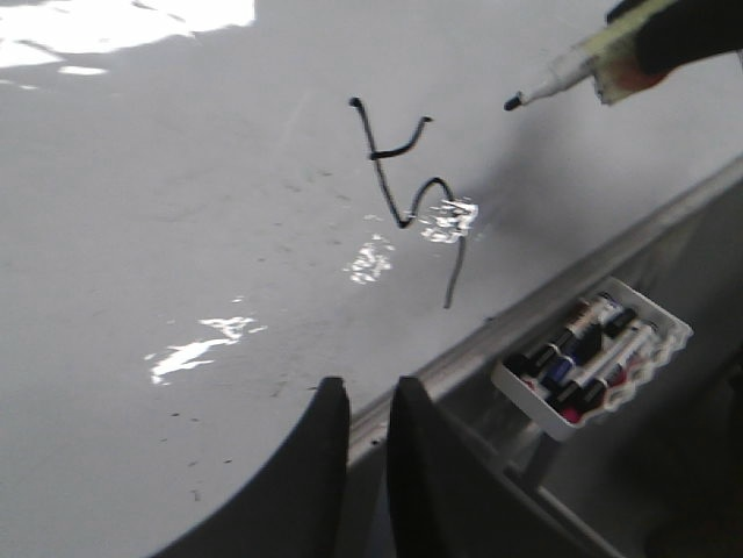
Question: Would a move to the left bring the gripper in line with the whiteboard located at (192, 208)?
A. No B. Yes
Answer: B. Yes

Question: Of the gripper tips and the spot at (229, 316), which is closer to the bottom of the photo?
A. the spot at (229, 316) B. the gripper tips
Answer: B. the gripper tips

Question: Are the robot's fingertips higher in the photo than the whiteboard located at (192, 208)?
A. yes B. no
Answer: B. no

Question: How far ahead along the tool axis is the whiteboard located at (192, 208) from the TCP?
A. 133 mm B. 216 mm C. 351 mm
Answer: A. 133 mm

